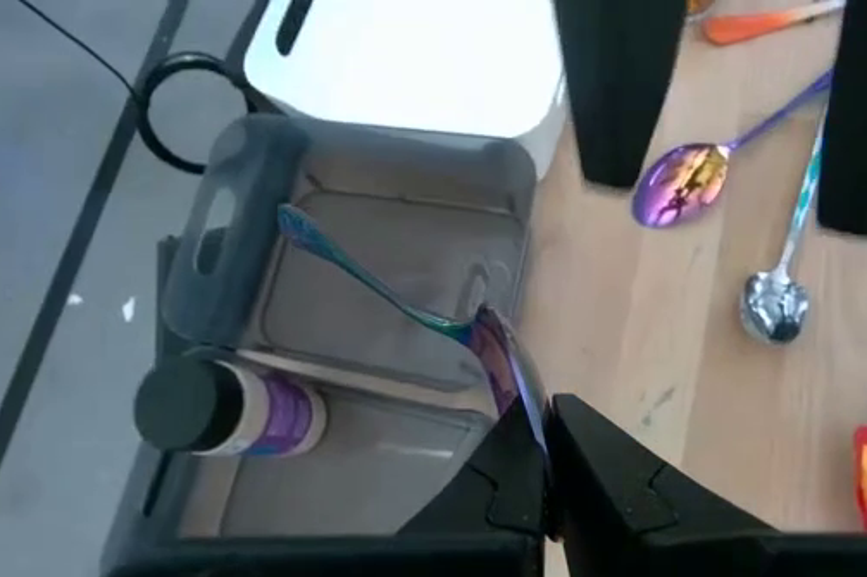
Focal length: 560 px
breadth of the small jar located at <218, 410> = 46 millimeters
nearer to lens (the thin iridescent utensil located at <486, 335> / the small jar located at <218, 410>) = The thin iridescent utensil
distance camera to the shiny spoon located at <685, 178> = 348 millimeters
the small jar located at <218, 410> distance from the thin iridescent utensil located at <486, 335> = 192 millimeters
